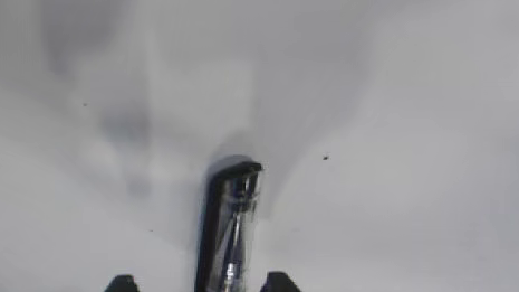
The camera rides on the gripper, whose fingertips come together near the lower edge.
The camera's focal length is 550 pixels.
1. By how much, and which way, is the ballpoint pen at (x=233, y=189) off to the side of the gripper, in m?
Right: 0.010 m.
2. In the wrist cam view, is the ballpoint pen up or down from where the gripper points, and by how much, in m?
Up: 0.014 m.
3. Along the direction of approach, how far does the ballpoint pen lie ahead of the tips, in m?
0.021 m.
